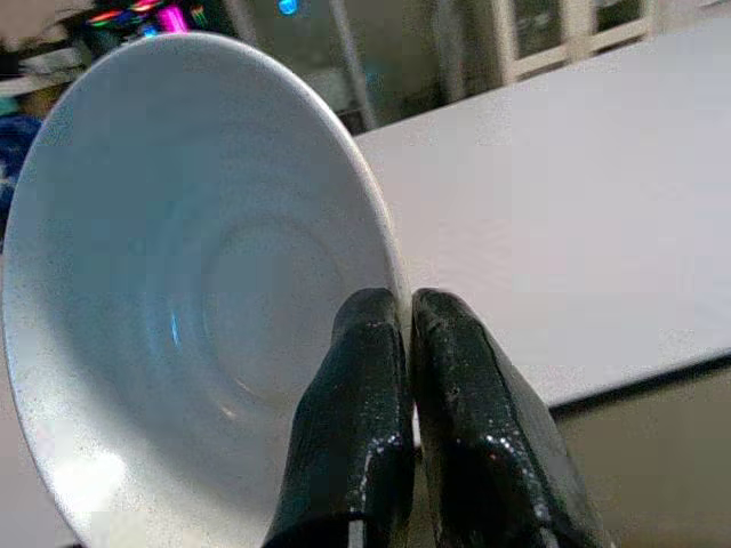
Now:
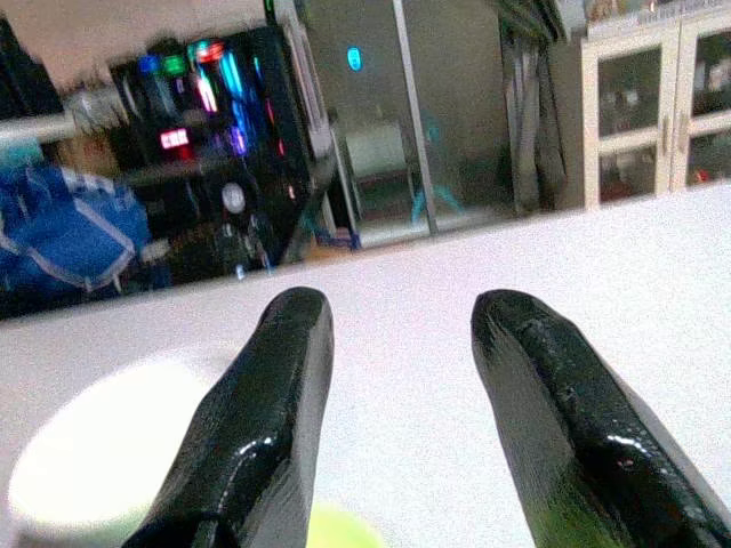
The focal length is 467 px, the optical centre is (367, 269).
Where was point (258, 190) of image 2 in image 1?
hidden
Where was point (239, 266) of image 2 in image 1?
hidden
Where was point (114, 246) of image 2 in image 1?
hidden
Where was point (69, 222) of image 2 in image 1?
hidden
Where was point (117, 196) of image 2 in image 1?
hidden
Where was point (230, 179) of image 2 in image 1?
hidden
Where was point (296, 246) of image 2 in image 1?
hidden
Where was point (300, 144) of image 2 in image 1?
hidden
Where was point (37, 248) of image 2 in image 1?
hidden
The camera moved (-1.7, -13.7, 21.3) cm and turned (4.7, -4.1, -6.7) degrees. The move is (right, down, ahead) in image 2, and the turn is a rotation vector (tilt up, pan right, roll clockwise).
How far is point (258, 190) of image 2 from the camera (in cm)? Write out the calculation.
Match in image 1: hidden, so can't triangulate
Depth: about 100.3 cm
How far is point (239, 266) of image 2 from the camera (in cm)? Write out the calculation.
Match in image 1: hidden, so can't triangulate
Depth: about 86.2 cm
